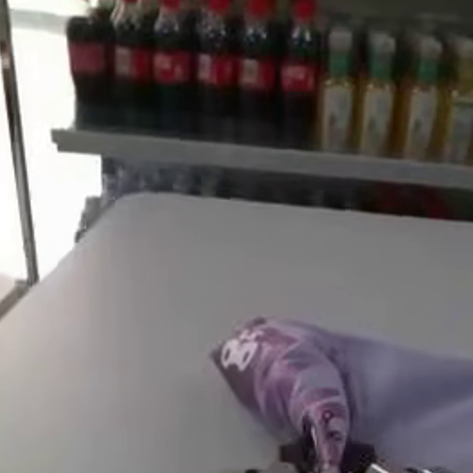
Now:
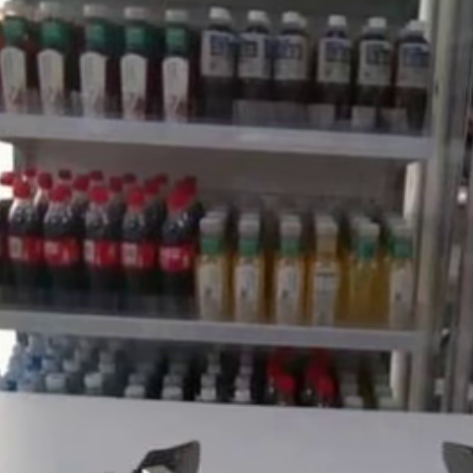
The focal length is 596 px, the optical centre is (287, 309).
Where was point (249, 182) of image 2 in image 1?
[362, 0]
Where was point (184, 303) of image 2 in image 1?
[304, 131]
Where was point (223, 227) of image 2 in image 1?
[354, 45]
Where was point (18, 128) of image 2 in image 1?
out of view
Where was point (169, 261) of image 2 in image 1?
[292, 83]
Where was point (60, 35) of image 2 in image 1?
out of view
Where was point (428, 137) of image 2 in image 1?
out of view
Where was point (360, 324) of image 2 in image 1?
out of view
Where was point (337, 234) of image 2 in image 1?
out of view
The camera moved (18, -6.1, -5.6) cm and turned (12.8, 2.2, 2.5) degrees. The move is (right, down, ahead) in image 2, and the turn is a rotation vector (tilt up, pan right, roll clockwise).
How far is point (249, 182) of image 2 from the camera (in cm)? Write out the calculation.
Same point in image 1: (362, 0)
Lens distortion: small
Corrected for the turn = (362, 0) rotated by (-12.8, -2.2, -2.5) degrees = (324, 152)
Disparity in x = 324 − 249 = 75 px
Pixels from centre = 324 − 287 = 37 px
Depth = (focal length × move right − pixels from centre × move ahead) / disparity = (596 × 18 − 37 × (-5.6)) / 75 = (10728 − (-207.2)) / 75 = 10935.2 / 75 = 145.8 cm
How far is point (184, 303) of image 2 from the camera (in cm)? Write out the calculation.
Same point in image 1: (304, 131)
Lens distortion: small
Corrected for the turn = (304, 131) rotated by (-12.8, -2.2, -2.5) degrees = (276, 269)
Disparity in x = 276 − 184 = 92 px
Pixels from centre = 276 − 287 = -11 px
Depth = (focal length × move right − pixels from centre × move ahead) / disparity = (596 × 18 − (-11) × (-5.6)) / 92 = (10728 − 61.6) / 92 = 10666.4 / 92 = 115.9 cm
